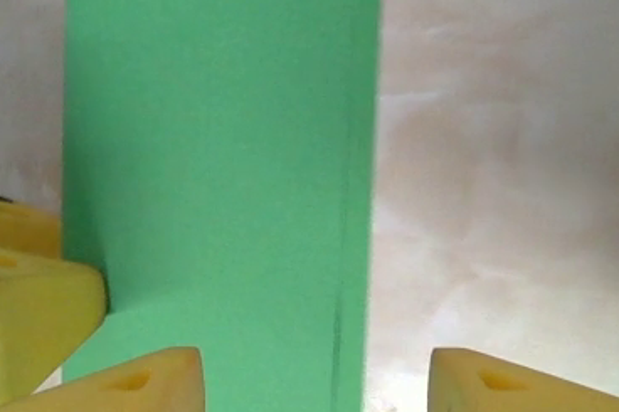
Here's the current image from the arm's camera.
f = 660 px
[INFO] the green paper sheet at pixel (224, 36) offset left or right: 2.2 cm to the left
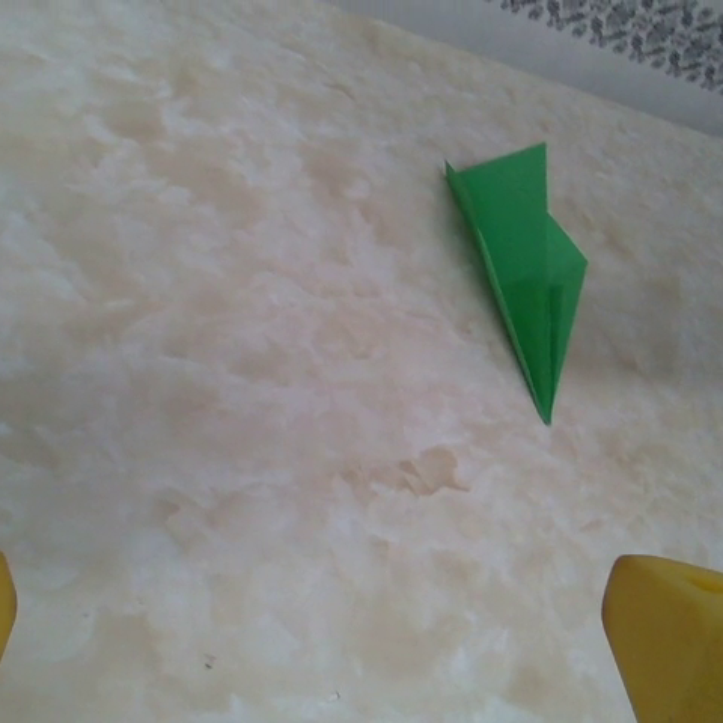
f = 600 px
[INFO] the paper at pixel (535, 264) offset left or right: 15.1 cm to the right
